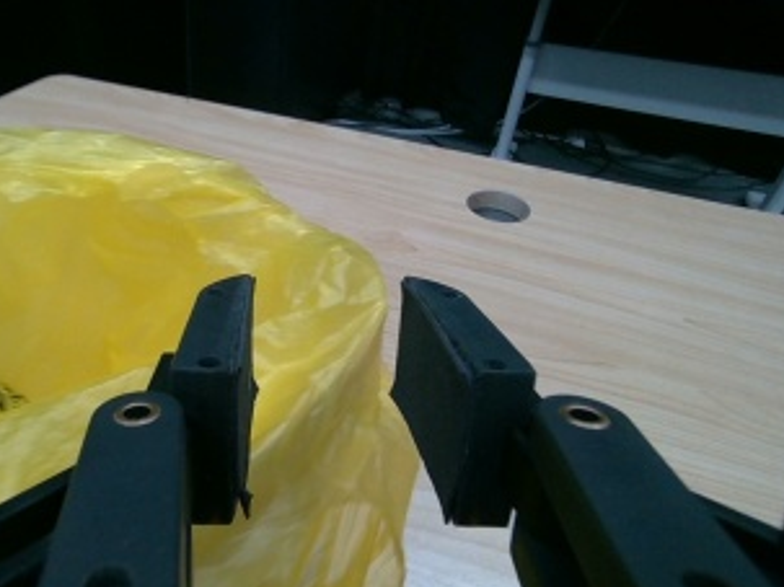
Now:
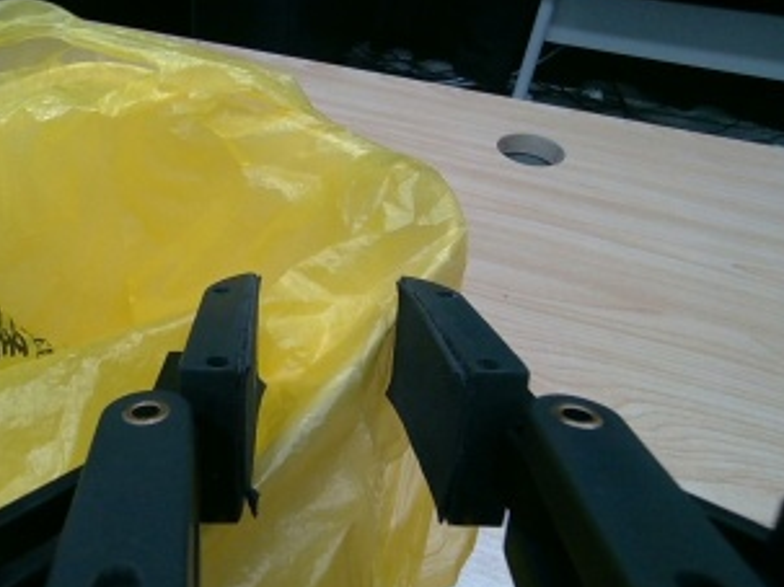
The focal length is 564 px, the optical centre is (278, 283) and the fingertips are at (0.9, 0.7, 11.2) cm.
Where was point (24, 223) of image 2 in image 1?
[6, 288]
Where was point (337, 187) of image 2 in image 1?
[282, 263]
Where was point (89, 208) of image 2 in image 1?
[65, 275]
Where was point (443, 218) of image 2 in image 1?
[370, 298]
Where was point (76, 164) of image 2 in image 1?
[54, 236]
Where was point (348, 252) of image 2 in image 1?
[286, 325]
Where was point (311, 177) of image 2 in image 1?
[260, 252]
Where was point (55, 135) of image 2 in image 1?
[29, 213]
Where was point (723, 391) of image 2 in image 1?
[670, 443]
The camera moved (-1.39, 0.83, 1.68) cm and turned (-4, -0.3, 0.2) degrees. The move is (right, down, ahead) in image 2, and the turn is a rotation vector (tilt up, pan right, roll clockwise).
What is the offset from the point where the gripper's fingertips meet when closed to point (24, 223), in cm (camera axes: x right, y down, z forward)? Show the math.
Match in image 1: (6, 288)
Lens distortion: small
With the camera's turn undone = (6, 288) rotated by (4, 0.3, -0.2) degrees = (9, 250)
Disparity in y = 250 - 223 = 27 px
Pixels from centre = 250 - 283 = -33 px
Depth = (focal length * move down - pixels from centre * move ahead) / disparity = (564 * 0.83 - (-33) * 1.68) / 27 = (468.12 - (-55.44)) / 27 = 523.56 / 27 = 19.4 cm
Right of the camera = (x - centre x) * depth / focal length = (24 - 278) * 19.4 / 564 = -8.7 cm
Down from the camera = (y - centre y) * depth / focal length = (223 - 283) * 19.4 / 564 = -2.1 cm
From the fingertips = (right, down, depth) - fingertips = (-8.7, -2.1, 19.4) - (0.9, 0.7, 11.2) = (-9.6, -2.8, 8.2) cm
Between the fingers? no
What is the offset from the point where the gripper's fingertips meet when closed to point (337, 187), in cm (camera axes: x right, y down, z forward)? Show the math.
Match in image 1: (282, 263)
Lens distortion: small
With the camera's turn undone = (282, 263) rotated by (4, 0.3, -0.2) degrees = (285, 223)
Disparity in x = 285 - 337 = -52 px
Pixels from centre = 285 - 278 = 7 px
Depth = (focal length * move right - pixels from centre * move ahead) / disparity = (564 * (-1.39) - 7 * 1.68) / (-52) = (-783.96 - 11.76) / (-52) = -795.72 / (-52) = 15.3 cm
Right of the camera = (x - centre x) * depth / focal length = (337 - 278) * 15.3 / 564 = 1.6 cm
Down from the camera = (y - centre y) * depth / focal length = (187 - 283) * 15.3 / 564 = -2.6 cm
From the fingertips = (right, down, depth) - fingertips = (1.6, -2.6, 15.3) - (0.9, 0.7, 11.2) = (0.7, -3.3, 4.1) cm
Between the fingers? no
